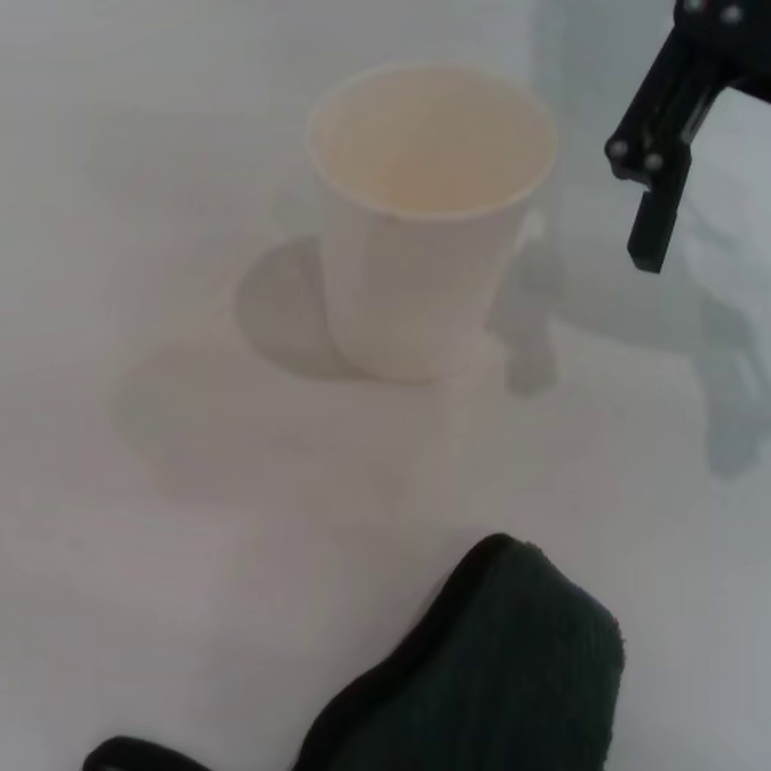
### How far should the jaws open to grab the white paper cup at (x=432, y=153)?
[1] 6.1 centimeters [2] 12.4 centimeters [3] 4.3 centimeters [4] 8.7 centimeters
1

